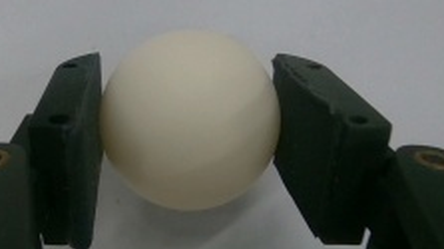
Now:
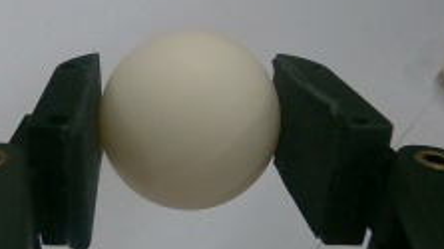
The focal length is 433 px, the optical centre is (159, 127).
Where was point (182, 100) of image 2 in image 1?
moved
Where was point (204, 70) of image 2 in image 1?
moved
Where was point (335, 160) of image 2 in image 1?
on the gripper
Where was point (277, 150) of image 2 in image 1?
on the gripper
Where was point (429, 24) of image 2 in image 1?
out of view
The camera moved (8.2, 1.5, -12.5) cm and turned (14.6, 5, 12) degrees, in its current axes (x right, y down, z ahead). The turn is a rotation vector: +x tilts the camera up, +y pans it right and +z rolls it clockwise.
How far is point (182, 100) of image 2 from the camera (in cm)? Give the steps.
In image 1: it moved, so can't triangulate
Estimated depth ≈ 9.6 cm
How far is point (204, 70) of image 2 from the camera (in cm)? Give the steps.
In image 1: it moved, so can't triangulate
Estimated depth ≈ 9.9 cm
